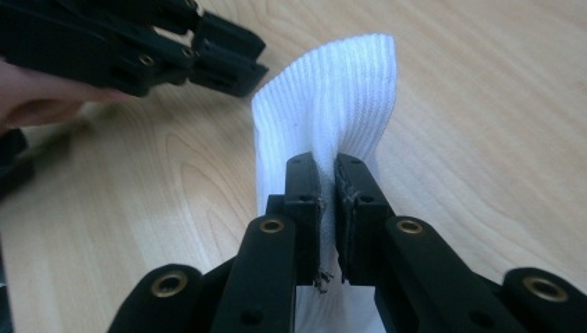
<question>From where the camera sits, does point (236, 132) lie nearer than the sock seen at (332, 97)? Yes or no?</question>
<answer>No.</answer>
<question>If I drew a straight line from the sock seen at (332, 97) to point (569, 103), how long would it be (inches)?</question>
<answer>6.6 inches.</answer>
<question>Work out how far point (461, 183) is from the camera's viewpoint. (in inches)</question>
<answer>6.5 inches.</answer>
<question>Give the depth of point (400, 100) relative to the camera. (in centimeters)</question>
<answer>19.3 centimeters.</answer>
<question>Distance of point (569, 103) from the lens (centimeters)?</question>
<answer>17.6 centimeters.</answer>
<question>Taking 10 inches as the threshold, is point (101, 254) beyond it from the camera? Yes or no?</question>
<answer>No.</answer>
